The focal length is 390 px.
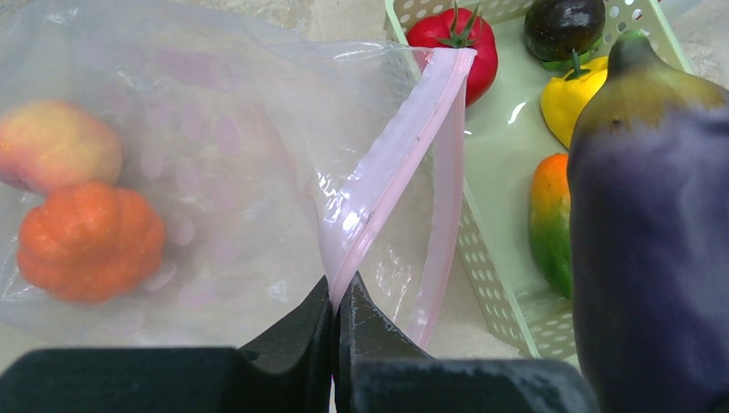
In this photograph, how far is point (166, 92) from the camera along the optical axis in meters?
0.334

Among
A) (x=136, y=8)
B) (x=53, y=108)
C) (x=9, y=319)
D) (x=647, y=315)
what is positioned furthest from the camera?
(x=136, y=8)

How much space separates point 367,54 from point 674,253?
298mm

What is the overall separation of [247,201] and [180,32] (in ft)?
0.536

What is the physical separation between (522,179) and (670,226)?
0.257 metres

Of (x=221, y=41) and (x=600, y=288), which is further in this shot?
(x=221, y=41)

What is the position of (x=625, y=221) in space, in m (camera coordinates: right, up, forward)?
(0.077, -0.004, 0.115)

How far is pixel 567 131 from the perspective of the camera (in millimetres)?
343

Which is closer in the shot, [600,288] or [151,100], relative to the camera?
[600,288]

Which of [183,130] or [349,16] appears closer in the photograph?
[183,130]

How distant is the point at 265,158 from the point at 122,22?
0.174 metres

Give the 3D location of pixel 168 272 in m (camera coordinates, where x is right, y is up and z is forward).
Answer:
(-0.157, -0.053, 0.311)

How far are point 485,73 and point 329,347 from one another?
0.279 meters

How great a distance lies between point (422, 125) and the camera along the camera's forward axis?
12.9 cm

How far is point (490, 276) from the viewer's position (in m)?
0.273

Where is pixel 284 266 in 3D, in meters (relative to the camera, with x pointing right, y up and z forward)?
(-0.066, -0.050, 0.322)

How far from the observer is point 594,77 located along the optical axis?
31.0 cm

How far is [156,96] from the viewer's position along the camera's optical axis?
0.332 metres

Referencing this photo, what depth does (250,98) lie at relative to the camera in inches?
13.42

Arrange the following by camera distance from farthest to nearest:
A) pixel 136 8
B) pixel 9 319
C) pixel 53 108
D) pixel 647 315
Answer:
pixel 136 8 → pixel 9 319 → pixel 53 108 → pixel 647 315

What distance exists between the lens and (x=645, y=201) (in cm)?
11.1

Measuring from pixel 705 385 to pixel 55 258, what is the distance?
31.1 cm

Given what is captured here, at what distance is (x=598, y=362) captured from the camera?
123 millimetres
